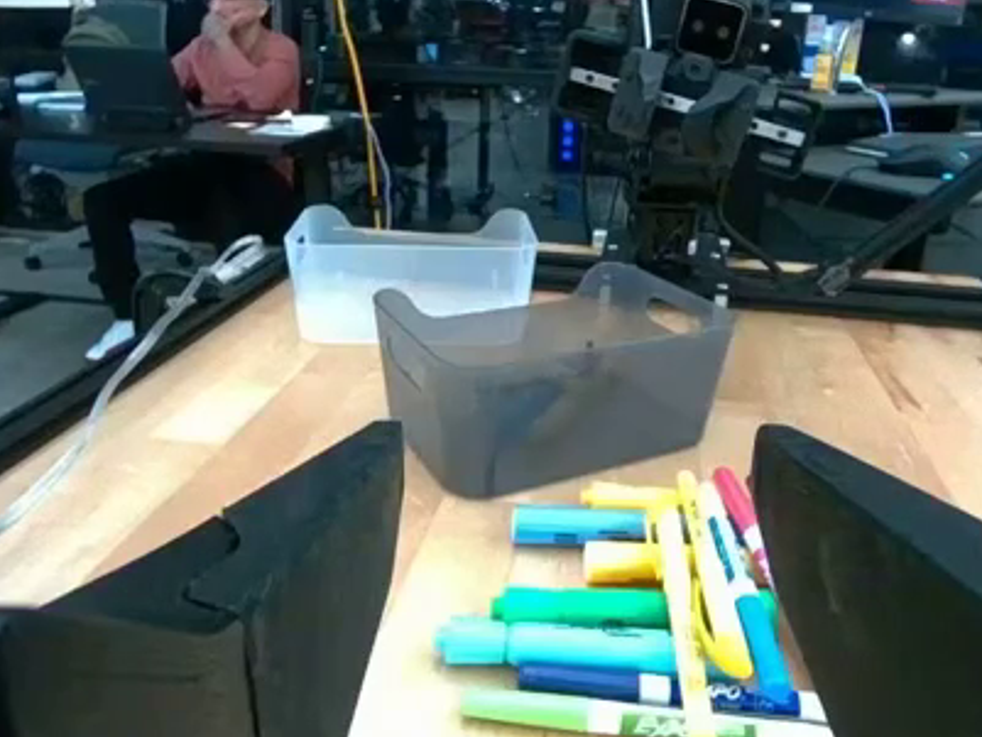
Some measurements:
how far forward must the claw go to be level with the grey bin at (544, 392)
About 281 mm.
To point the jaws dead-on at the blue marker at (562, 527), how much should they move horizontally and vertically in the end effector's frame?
Right: 16 mm, down: 173 mm.
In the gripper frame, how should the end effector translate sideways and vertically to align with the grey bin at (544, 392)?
Right: 9 mm, down: 124 mm.
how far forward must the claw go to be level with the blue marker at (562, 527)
About 233 mm.
